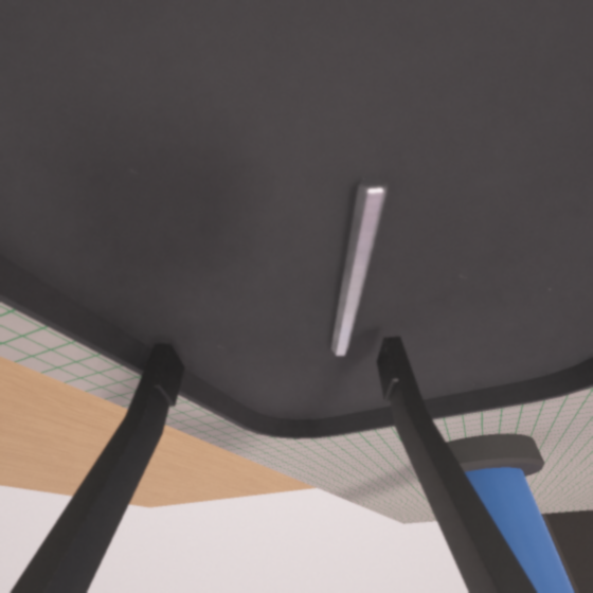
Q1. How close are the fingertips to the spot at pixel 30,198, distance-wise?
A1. roughly 0.08 m

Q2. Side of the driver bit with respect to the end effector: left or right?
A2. right

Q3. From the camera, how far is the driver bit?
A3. roughly 0.09 m

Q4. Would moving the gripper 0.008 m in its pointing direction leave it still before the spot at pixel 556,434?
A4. yes

